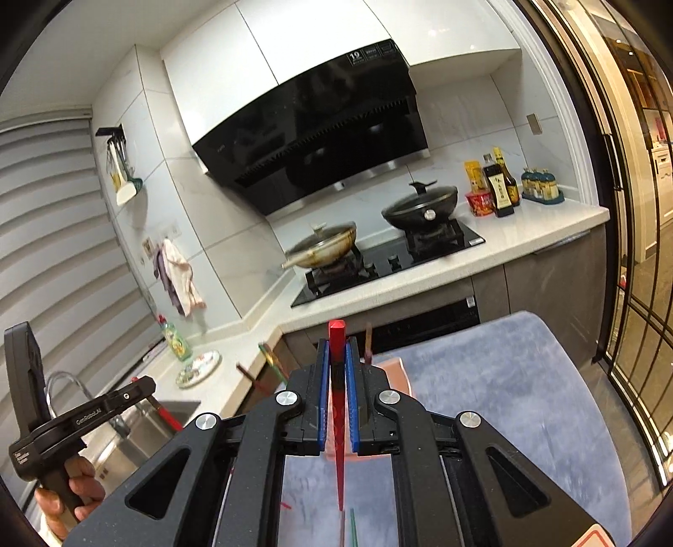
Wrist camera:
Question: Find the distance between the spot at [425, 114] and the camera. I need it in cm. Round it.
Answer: about 104cm

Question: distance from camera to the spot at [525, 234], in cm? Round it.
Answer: about 69cm

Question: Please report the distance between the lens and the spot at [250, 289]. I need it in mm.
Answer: about 1068mm

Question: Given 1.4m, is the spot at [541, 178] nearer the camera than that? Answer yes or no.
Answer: yes

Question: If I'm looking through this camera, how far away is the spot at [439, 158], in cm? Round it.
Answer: about 112cm

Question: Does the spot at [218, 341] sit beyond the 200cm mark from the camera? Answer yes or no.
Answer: no

